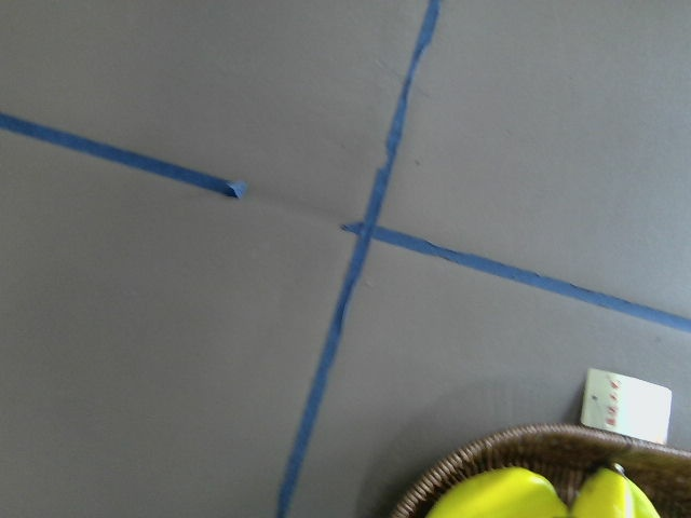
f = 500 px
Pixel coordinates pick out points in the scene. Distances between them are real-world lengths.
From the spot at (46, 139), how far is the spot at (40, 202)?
I'd say 4.1 cm.
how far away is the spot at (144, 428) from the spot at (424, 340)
About 19.8 cm apart.
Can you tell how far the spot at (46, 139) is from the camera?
Looks like 32.2 cm.
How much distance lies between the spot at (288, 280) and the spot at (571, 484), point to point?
It's about 25.2 cm.
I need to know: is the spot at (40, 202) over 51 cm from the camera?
No
